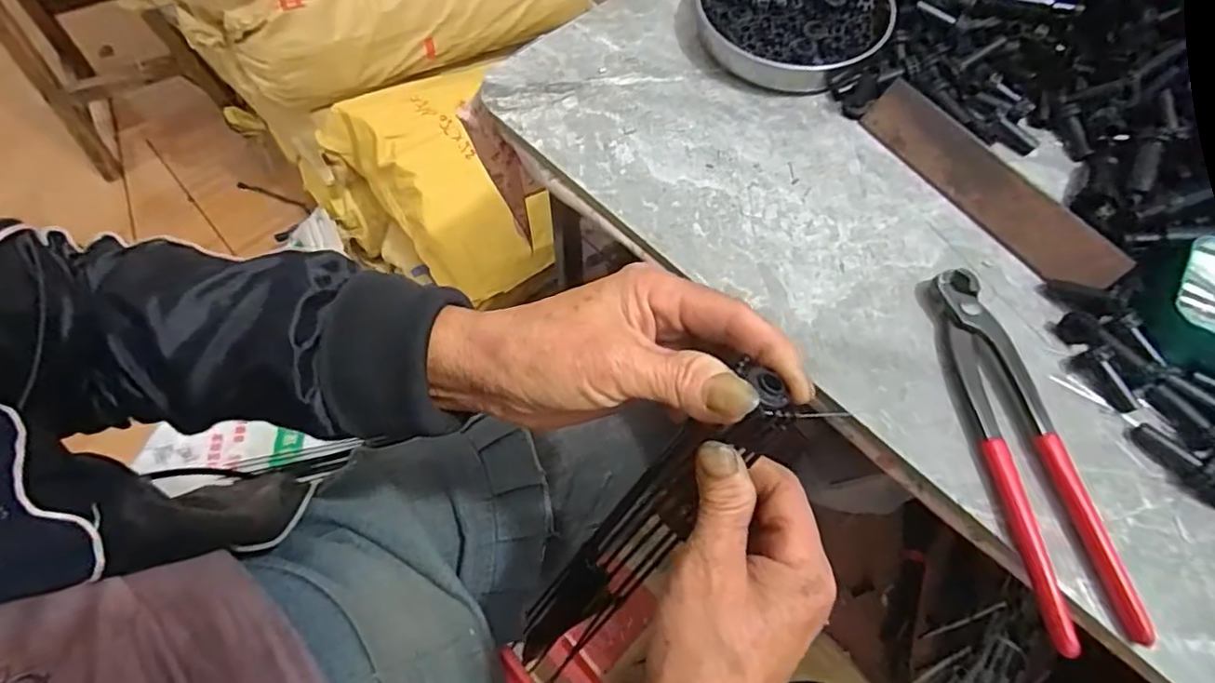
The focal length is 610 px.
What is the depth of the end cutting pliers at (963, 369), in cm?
32.5
